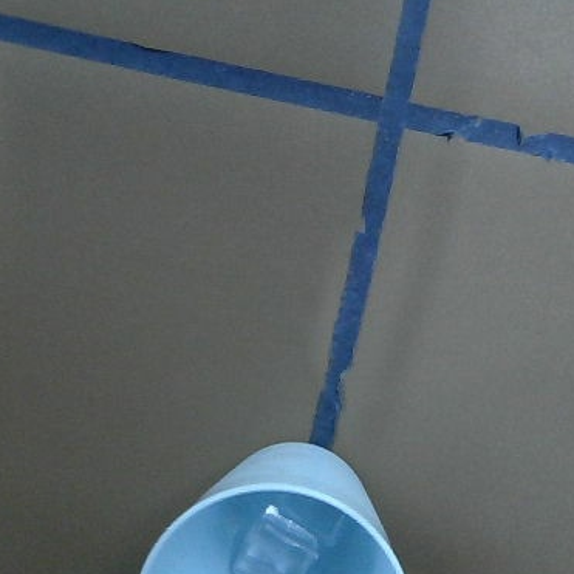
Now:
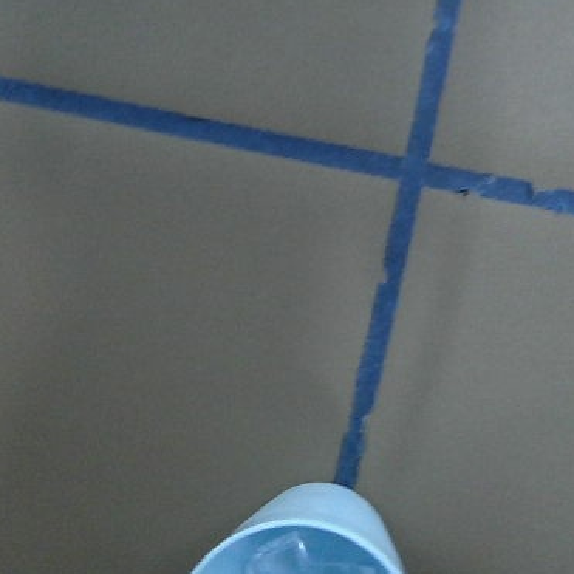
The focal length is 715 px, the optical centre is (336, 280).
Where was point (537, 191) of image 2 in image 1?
[527, 135]
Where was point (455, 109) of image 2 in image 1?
[440, 45]
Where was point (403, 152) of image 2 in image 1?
[382, 91]
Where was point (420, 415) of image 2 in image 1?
[400, 373]
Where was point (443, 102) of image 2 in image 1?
[427, 38]
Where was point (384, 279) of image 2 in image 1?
[362, 228]
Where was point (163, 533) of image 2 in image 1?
[126, 499]
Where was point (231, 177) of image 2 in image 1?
[197, 117]
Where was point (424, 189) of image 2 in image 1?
[406, 131]
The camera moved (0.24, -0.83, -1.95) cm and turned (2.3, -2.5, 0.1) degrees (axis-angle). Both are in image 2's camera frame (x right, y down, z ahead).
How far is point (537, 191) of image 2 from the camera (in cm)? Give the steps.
Match in image 1: (527, 135)
Lens distortion: small
With the camera's turn undone = (527, 135) rotated by (-2.3, 2.5, -0.1) degrees = (559, 163)
Parallax in y = 163 - 191 = -28 px
Pixels from centre = 163 - 280 = -117 px
Depth = (focal length * move down - pixels from centre * move ahead) / parallax = (715 * (-0.83) - (-117) * (-1.95)) / (-28) = (-593.45 - 228.15) / (-28) = -821.6 / (-28) = 29.3 cm
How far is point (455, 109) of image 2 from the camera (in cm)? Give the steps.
Match in image 1: (440, 45)
Lens distortion: small
With the camera's turn undone = (440, 45) rotated by (-2.3, 2.5, -0.1) degrees = (470, 75)
Parallax in y = 75 - 109 = -34 px
Pixels from centre = 75 - 280 = -205 px
Depth = (focal length * move down - pixels from centre * move ahead) / parallax = (715 * (-0.83) - (-205) * (-1.95)) / (-34) = (-593.45 - 399.75) / (-34) = -993.2 / (-34) = 29.2 cm
